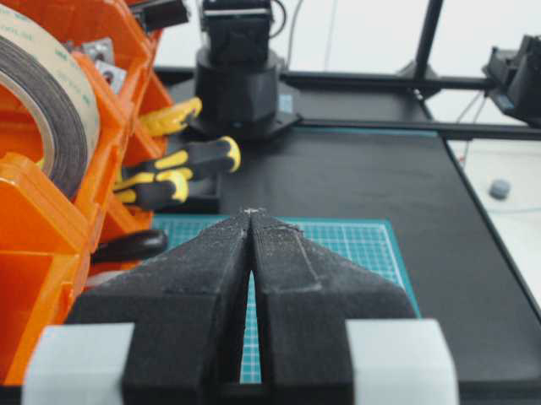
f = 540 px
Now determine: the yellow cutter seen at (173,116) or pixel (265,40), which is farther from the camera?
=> pixel (265,40)
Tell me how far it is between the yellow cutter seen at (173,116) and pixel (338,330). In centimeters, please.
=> 42.5
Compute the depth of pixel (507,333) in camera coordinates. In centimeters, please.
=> 52.3
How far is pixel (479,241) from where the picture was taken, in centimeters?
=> 62.8
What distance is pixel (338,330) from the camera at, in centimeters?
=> 7.0
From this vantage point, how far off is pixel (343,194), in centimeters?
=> 68.4
